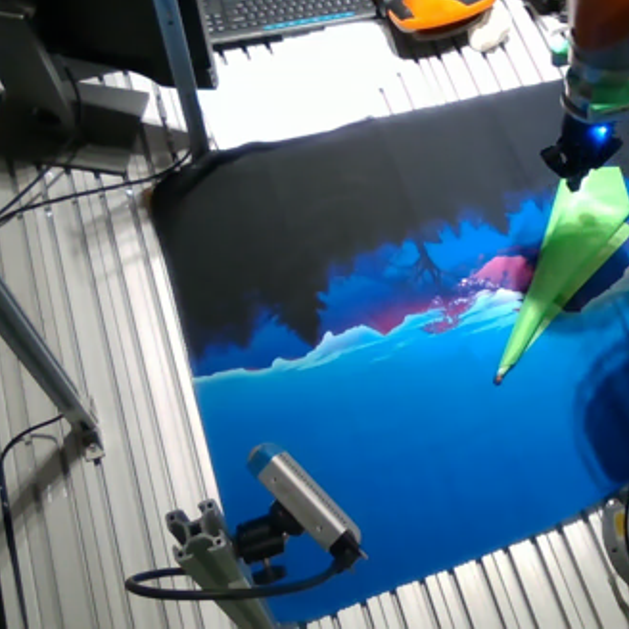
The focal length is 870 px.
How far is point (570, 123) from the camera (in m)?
1.218
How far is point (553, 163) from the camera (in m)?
1.269
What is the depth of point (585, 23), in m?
1.056
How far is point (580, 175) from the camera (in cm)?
133.0
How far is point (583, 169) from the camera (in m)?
1.316
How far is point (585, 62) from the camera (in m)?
1.108
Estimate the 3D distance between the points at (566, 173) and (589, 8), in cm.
31.3
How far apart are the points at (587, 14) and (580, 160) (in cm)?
27.6
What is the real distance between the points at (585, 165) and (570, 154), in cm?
4.8
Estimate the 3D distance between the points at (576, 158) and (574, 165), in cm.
1.6
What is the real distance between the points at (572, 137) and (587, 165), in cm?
8.6
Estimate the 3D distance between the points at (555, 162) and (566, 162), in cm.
4.9
